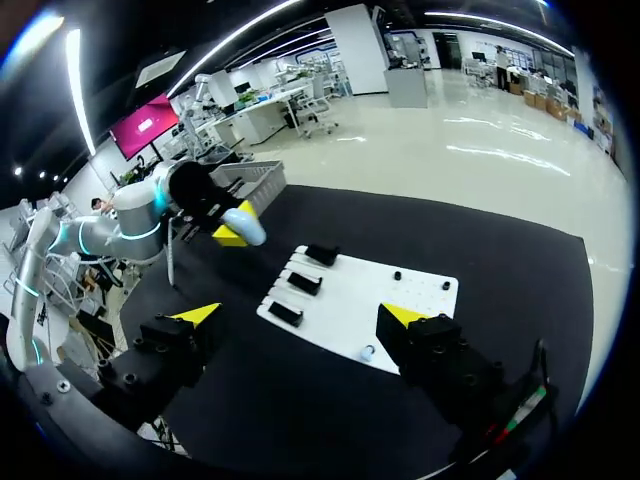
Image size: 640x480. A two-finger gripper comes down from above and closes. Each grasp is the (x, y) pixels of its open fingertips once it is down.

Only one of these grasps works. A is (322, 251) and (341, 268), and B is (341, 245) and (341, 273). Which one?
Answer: B

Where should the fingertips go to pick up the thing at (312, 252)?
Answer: [[318, 240], [326, 278]]

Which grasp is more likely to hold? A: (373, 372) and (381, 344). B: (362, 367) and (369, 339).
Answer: B

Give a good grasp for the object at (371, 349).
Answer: [[357, 349], [380, 357]]

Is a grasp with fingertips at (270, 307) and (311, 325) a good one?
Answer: Yes

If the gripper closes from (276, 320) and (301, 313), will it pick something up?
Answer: No

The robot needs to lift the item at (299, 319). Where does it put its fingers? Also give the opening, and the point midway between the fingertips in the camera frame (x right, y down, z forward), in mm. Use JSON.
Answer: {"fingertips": [[282, 328], [295, 306]], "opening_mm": 42, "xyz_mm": [-29, 130, 310]}

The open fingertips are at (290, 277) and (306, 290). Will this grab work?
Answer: No

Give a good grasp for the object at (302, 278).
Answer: [[302, 297], [313, 276]]

